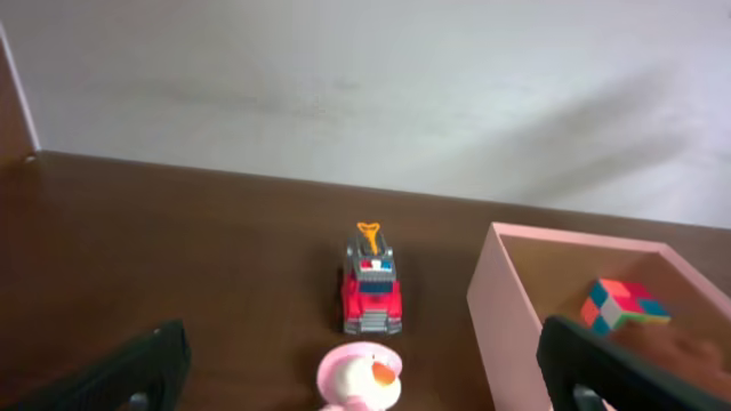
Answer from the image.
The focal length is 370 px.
**Question:** Would the gripper have to move left or right to meet the multicolour cube?
(a) left (b) right
**Answer:** (b)

**Question:** How far must I translate sideways so my jaws align with the toy truck? Measure in cm.
**Answer:** right: 0.5 centimetres

**Question:** How far should the end effector advance along its axis to be level with the multicolour cube?
(a) 21.9 centimetres (b) 46.6 centimetres
**Answer:** (a)

